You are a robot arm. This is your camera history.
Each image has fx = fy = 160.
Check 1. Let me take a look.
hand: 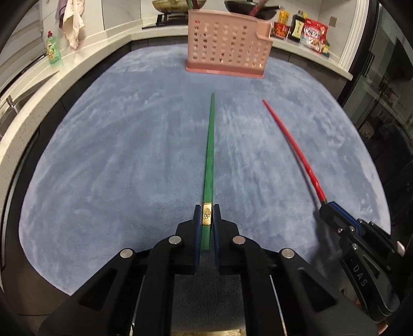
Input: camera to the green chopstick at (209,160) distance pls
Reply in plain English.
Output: The distance between the lens and the green chopstick at (209,160) is 175 mm.
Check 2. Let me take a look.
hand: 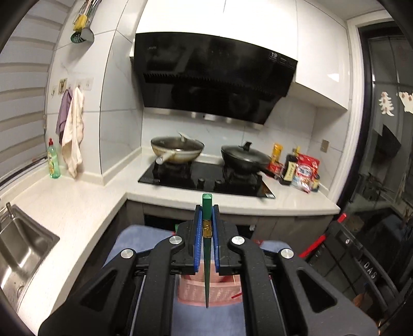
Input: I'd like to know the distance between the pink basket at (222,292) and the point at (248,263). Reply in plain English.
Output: In the real scene, the pink basket at (222,292) and the point at (248,263) are separated by 333 mm, point to point.
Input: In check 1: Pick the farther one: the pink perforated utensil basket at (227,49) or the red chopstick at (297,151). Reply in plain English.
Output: Ranking the pink perforated utensil basket at (227,49) and the red chopstick at (297,151) by depth, the farther comes out as the pink perforated utensil basket.
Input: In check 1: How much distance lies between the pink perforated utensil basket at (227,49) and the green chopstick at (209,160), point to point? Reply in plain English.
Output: The pink perforated utensil basket at (227,49) and the green chopstick at (209,160) are 255 mm apart.
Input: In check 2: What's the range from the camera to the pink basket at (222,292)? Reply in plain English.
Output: Seen from the camera, the pink basket at (222,292) lies at a depth of 285 mm.
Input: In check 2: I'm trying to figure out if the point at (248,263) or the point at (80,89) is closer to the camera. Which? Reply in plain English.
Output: Measured from the camera, the closer of the point at (248,263) and the point at (80,89) is the point at (248,263).
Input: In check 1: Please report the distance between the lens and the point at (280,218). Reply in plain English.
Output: In camera coordinates, the point at (280,218) has a depth of 147 mm.
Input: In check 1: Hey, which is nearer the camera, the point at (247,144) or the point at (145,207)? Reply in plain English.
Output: Comparing the point at (247,144) with the point at (145,207), the nearer to the camera is the point at (145,207).
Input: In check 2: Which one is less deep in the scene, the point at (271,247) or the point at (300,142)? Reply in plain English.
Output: Between the point at (271,247) and the point at (300,142), the lens is nearest to the point at (271,247).
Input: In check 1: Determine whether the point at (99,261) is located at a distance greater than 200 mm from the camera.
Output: no
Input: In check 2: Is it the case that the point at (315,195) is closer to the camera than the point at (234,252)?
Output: no
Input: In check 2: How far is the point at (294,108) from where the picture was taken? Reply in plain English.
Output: From where the picture was taken, the point at (294,108) is about 1131 mm away.
